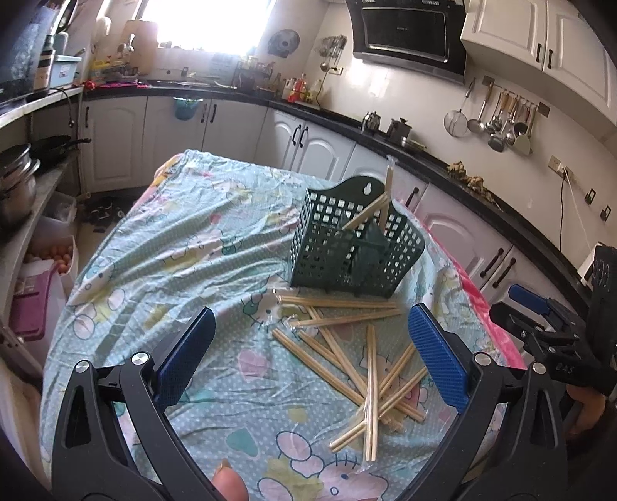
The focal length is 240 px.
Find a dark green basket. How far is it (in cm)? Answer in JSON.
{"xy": [365, 259], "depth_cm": 32.4}
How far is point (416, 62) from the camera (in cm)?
103.4
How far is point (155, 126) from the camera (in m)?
1.06
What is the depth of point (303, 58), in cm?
173.3
